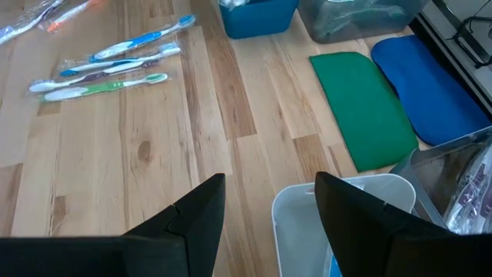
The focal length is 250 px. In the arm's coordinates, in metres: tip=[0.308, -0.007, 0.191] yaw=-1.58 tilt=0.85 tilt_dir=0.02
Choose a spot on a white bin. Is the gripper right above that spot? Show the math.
White bin: at (301, 241)
Spot straight below the gripper: (266, 236)
Offset right in the image ≈ 0.040 m
Offset up in the image ≈ -0.005 m
Image right, in the arm's axes = (cos(yaw), sin(yaw)) = (cos(-1.58), sin(-1.58)) = (-0.009, -1.000)
Image up, in the arm's axes = (-sin(yaw), cos(yaw)) = (1.000, -0.009)
Move = offset right * image right + offset up * image up = 0.040 * (-0.009, -1.000) + (-0.005) * (1.000, -0.009) = (-0.005, -0.040) m
Goal = tip + move = (0.308, -0.007) + (-0.005, -0.040) = (0.303, -0.047) m
Distance to move = sqrt((-0.005)^2 + (-0.040)^2) = 0.040 m
Lined up (within 0.02 m)? 0.040 >= 0.02, so no
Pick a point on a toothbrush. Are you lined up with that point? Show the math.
Toothbrush: at (135, 42)
Spot straight below the gripper: (266, 236)
Offset right in the image ≈ -0.205 m
Offset up in the image ≈ 0.294 m
Image right, in the arm's axes = (cos(yaw), sin(yaw)) = (cos(-1.58), sin(-1.58)) = (-0.009, -1.000)
Image up, in the arm's axes = (-sin(yaw), cos(yaw)) = (1.000, -0.009)
Move = offset right * image right + offset up * image up = -0.205 * (-0.009, -1.000) + 0.294 * (1.000, -0.009) = (0.296, 0.202) m
Goal = tip + move = (0.308, -0.007) + (0.296, 0.202) = (0.604, 0.195) m
Distance to move = sqrt(0.296^2 + 0.202^2) = 0.358 m
Lined up (within 0.02 m)? 0.358 >= 0.02, so no
